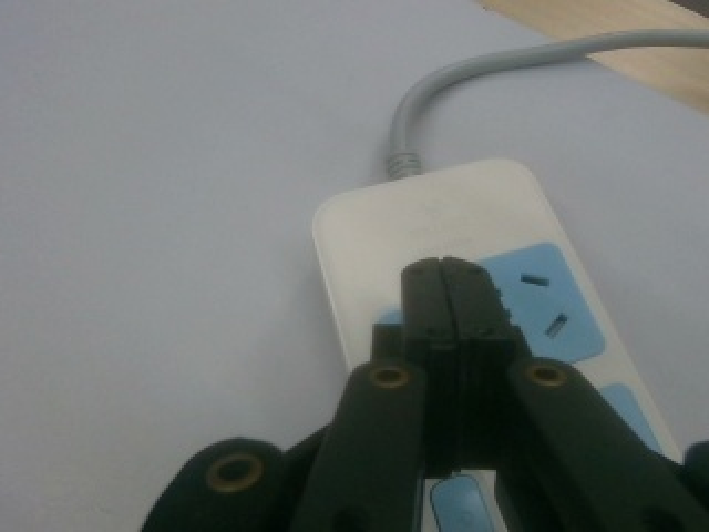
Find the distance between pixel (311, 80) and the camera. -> Roughly 20.3 cm from the viewpoint.
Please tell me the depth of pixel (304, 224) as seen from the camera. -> I'd estimate 17.3 cm.
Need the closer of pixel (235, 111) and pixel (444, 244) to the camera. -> Pretty sure it's pixel (444, 244).
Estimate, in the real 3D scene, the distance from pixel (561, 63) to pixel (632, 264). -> Roughly 9.9 cm.
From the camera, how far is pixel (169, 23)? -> About 22.1 cm.
